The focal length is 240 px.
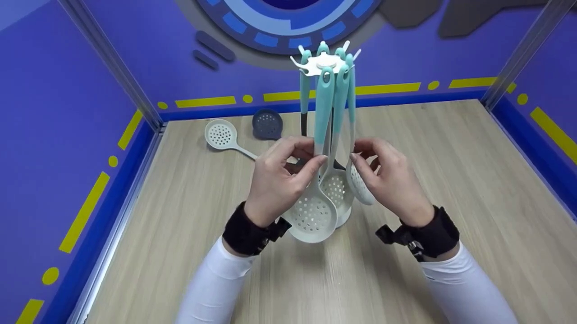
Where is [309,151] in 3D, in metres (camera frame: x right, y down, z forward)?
(0.037, -0.009, 0.371)

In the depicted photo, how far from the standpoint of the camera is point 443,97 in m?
0.839

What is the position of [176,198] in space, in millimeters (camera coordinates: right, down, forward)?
(-312, 116, 685)

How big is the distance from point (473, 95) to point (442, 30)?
304mm

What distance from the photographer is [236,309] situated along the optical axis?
1.636 ft

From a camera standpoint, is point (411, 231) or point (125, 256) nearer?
point (411, 231)

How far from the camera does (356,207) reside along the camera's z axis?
61.9cm

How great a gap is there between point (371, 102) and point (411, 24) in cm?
26.0

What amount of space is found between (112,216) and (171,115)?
0.392 m

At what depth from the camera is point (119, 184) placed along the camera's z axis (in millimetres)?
736

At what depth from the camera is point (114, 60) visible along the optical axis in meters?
0.701

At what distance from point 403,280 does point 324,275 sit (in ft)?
0.541

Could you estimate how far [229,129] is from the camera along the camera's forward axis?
805 mm

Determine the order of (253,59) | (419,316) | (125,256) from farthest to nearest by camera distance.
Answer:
(253,59)
(125,256)
(419,316)

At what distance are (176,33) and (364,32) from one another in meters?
0.531

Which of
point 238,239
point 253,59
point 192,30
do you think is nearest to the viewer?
point 238,239

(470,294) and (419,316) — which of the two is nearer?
(470,294)

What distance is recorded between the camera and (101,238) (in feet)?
2.195

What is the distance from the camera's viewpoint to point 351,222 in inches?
23.39

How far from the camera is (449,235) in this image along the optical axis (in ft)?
1.174

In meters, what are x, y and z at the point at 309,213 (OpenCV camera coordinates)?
(0.046, 0.107, 0.455)

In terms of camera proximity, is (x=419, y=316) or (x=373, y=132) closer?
(x=419, y=316)

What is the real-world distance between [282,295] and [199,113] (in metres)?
0.675
